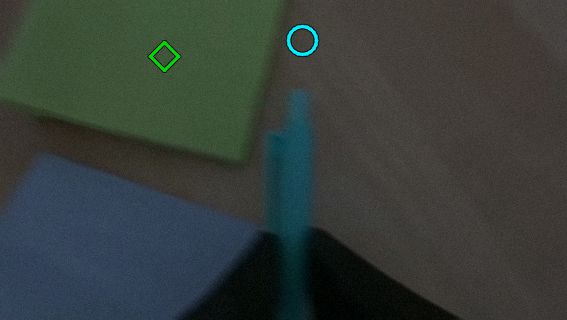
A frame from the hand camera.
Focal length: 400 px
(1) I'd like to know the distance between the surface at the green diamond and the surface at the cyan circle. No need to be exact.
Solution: 4cm
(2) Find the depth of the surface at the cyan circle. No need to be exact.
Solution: 13cm
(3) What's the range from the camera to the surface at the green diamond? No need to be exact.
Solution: 12cm
